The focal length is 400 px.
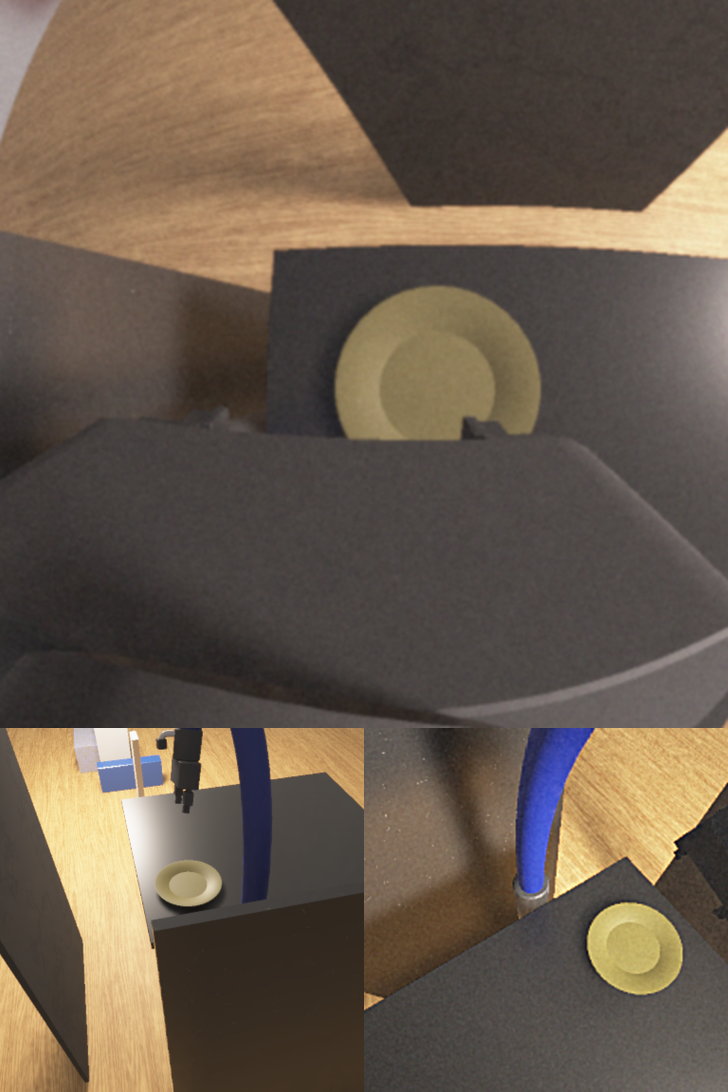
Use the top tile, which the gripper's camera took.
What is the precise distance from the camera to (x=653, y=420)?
1.143 ft

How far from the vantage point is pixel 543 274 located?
0.379 m

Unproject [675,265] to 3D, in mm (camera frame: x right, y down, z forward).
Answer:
(335, -98, 331)

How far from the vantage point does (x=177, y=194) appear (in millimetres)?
1614

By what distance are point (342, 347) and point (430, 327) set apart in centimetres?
10.3

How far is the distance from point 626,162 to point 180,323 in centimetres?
107.7

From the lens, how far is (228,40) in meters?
1.527

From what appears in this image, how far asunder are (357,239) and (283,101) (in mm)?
755

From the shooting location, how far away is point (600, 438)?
36.8 cm

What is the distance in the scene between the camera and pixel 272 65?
1.448 m

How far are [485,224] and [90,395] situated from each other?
1.196m

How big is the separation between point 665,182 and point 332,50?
0.927 meters

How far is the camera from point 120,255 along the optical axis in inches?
68.69

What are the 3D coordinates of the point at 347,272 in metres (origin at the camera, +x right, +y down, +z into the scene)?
(-0.018, -0.103, 0.443)

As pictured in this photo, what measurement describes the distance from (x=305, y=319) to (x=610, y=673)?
1.486ft

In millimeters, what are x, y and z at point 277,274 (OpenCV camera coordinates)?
(-105, -108, 471)

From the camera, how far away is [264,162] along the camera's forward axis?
1.465 metres

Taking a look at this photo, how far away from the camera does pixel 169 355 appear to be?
70.2cm
